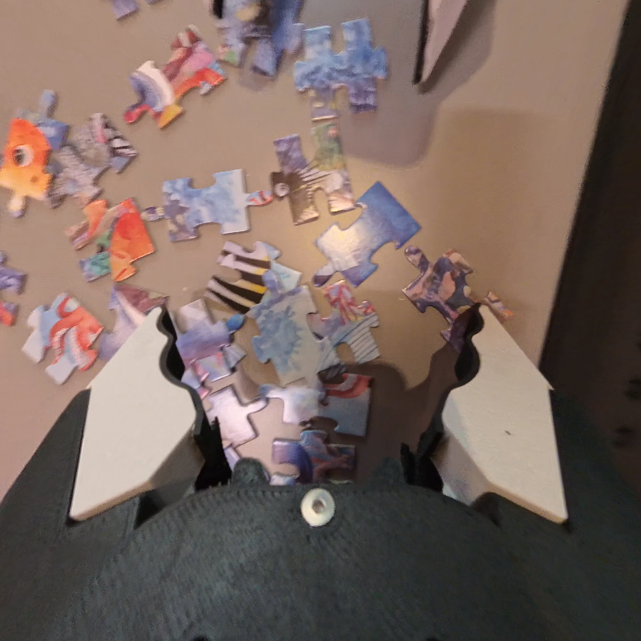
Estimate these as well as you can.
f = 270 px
The distance from the camera to the surface at column 110, row 32 comes out to 15.2 centimetres.
The picture puts the surface at column 173, row 209 at a depth of 15.4 centimetres.
The Euclidean distance from the surface at column 173, row 209 to the surface at column 361, row 198 measures 10.6 centimetres.
Taking the surface at column 414, row 170 as the reference, the surface at column 63, row 329 is farther away by 2.2 centimetres.
From where the picture was taken, the surface at column 4, row 187 is about 16.2 centimetres away.
The range from the camera to the surface at column 384, row 56 is 13.9 centimetres.
The picture puts the surface at column 361, row 198 at a depth of 14.4 centimetres.
